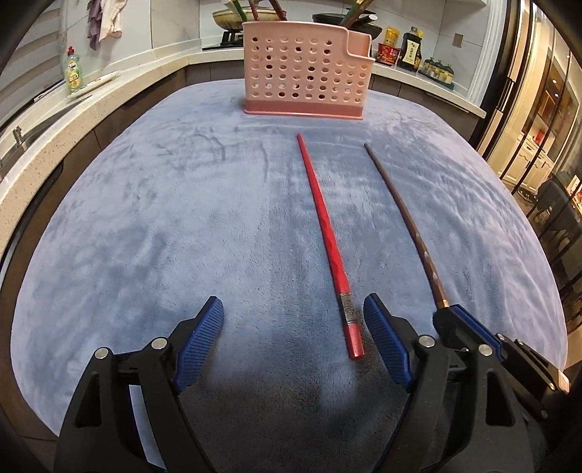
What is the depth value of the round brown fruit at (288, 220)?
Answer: The camera can't see the round brown fruit from here.
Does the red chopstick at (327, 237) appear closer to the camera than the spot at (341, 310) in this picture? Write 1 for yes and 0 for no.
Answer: 0
